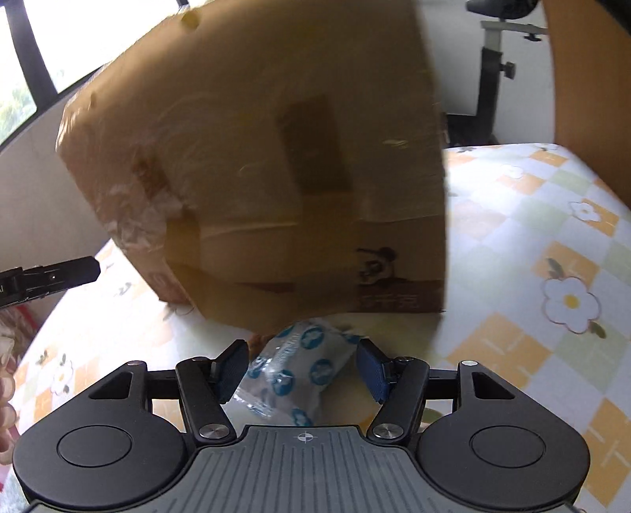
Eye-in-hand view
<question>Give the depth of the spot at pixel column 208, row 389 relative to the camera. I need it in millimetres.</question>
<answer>76 millimetres.</answer>
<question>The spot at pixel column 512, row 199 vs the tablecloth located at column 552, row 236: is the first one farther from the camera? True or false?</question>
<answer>True.</answer>
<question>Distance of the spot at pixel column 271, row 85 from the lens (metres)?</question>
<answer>0.112 metres.</answer>
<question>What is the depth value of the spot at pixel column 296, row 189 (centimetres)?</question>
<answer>15.0 centimetres.</answer>
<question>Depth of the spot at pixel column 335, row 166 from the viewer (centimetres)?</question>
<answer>13.8 centimetres.</answer>
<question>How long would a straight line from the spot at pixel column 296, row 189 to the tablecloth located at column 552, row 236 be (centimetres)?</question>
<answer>24.5 centimetres.</answer>
